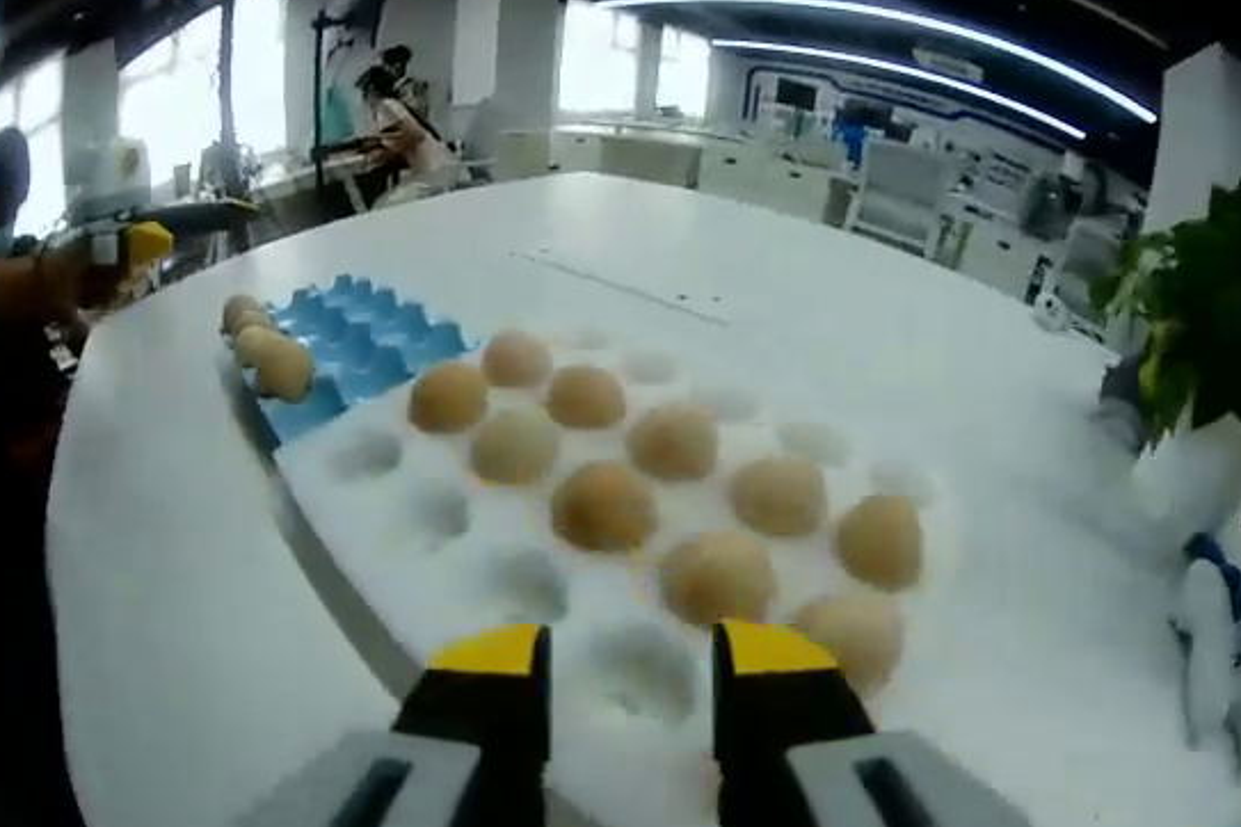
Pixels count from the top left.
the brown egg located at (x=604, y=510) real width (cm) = 4
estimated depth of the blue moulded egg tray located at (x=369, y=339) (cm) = 29
